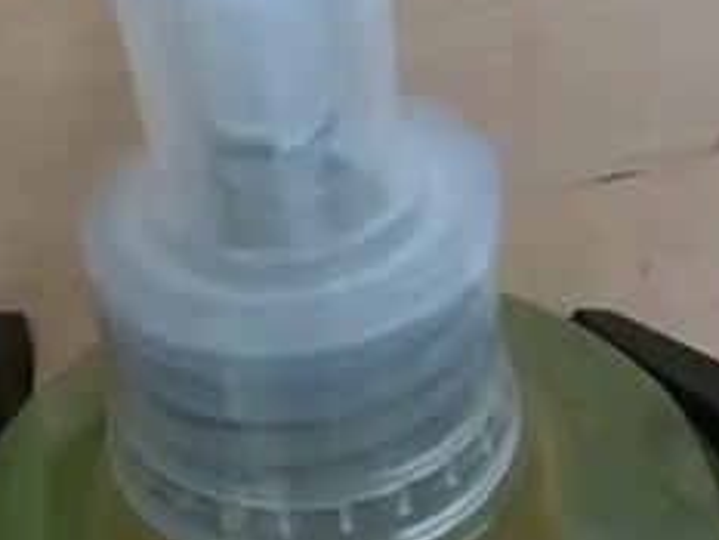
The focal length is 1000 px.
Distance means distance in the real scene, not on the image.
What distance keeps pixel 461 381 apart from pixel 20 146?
4.2cm

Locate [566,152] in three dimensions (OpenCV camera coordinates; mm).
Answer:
(18, -11, 91)

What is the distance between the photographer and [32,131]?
0.082m

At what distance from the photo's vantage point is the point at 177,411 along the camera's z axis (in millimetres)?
70

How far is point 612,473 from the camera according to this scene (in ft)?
0.263

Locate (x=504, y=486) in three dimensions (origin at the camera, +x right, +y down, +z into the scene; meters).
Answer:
(0.010, 0.015, 0.076)

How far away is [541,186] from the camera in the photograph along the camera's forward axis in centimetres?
9.3

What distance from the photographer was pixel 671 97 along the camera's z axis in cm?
9.0

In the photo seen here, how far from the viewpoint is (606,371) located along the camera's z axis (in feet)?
0.281

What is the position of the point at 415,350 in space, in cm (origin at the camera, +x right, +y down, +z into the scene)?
(0.4, 0.5, 7.0)

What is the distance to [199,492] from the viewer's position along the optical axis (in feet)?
0.231

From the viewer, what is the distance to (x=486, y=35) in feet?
0.272

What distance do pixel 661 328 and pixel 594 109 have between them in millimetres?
28

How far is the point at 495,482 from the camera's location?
75 millimetres
